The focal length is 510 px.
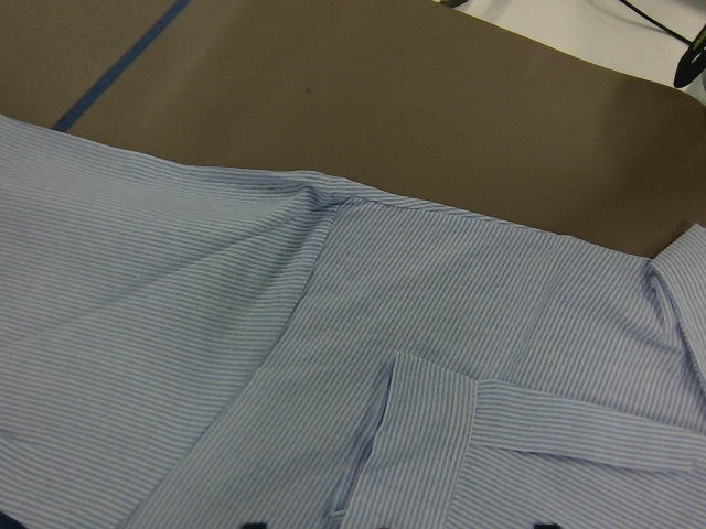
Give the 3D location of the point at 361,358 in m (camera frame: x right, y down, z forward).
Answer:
(0.004, 0.049, 0.263)

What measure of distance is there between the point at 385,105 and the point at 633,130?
16.0 centimetres

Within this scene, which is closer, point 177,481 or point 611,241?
point 177,481

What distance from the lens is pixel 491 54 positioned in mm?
351

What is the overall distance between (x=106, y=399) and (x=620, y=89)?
1.190 ft

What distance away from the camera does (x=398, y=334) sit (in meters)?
0.27

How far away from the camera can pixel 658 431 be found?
0.813 feet

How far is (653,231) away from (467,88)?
146 millimetres

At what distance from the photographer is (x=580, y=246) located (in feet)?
0.96

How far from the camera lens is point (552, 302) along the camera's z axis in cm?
27.7

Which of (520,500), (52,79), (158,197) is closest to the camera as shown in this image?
(520,500)

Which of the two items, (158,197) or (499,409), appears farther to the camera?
(158,197)

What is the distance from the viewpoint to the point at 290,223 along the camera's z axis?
0.953ft

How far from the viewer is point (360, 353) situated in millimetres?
264

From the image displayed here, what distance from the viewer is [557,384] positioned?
26.0 centimetres

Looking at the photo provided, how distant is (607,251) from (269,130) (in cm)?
21.5

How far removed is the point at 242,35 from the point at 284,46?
0.03 metres

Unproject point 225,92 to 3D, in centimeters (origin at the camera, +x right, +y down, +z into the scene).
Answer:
(-8.4, -11.2, 33.4)

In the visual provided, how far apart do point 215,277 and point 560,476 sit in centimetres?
19.9

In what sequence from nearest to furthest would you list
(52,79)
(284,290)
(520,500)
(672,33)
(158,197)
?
(520,500) < (284,290) < (158,197) < (52,79) < (672,33)

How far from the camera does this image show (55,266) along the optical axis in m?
0.28

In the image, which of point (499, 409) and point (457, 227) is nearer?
point (499, 409)

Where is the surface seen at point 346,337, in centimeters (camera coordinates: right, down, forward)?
(-0.4, 3.9, 26.7)
